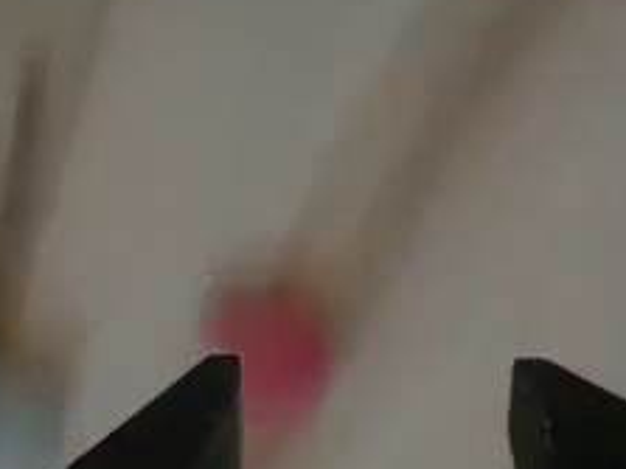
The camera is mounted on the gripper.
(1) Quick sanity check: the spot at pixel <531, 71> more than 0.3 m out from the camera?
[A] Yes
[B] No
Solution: B
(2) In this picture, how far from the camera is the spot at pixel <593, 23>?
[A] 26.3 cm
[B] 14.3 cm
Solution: B
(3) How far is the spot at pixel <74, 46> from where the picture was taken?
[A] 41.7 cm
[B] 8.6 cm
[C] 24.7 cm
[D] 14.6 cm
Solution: D
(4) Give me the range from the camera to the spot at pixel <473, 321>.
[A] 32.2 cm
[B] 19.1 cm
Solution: B
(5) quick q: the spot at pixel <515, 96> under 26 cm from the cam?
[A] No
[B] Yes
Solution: B
